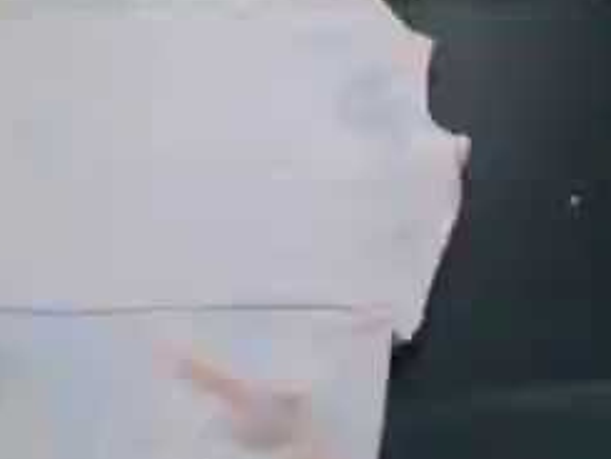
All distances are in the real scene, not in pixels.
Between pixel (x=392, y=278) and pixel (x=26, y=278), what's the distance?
0.181 metres
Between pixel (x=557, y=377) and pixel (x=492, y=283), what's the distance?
0.074 metres
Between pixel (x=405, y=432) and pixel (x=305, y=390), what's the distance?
0.044 metres
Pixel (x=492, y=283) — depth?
0.408 metres
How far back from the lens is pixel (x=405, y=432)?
0.321 metres
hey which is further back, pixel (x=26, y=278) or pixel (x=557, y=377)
pixel (x=26, y=278)
